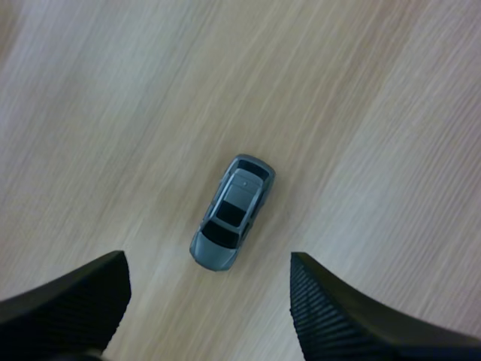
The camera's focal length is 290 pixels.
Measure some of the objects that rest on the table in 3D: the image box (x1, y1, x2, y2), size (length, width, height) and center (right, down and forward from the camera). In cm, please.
1. gray toy car: [190, 154, 275, 271], [6.6, 2.6, 2.2], [-0.5, 1.8, 16.4] cm

